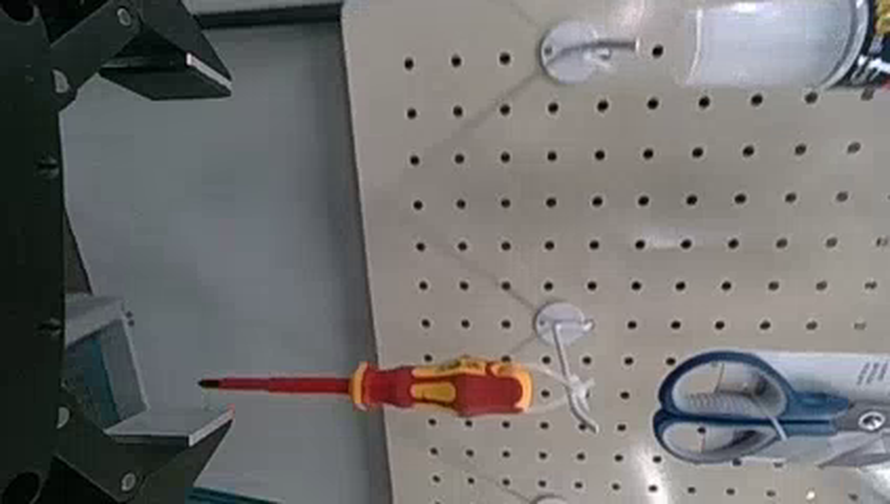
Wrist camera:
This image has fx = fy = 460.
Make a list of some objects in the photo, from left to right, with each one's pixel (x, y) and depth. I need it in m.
red yellow screwdriver: [471, 387], 0.242 m
white wall hook: [561, 324], 0.314 m
white wall hook: [569, 53], 0.259 m
beige pegboard: [685, 223], 0.286 m
blue scissors: [708, 429], 0.248 m
clear plastic bottle: [748, 43], 0.165 m

